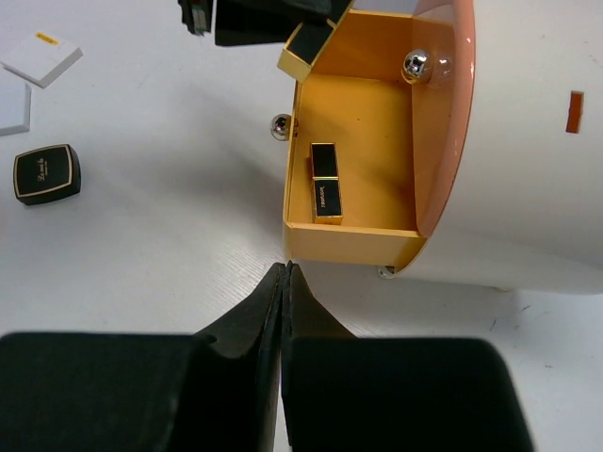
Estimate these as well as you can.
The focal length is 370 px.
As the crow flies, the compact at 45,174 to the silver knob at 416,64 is 41.6cm.
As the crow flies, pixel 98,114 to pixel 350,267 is 38.5cm.
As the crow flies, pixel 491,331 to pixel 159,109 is 48.3cm.
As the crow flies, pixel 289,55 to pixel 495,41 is 12.1cm.
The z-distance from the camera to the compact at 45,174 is 42.2cm.
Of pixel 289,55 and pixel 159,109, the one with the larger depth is pixel 159,109.
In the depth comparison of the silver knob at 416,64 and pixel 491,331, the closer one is the silver knob at 416,64.
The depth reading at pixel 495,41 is 19.5cm.
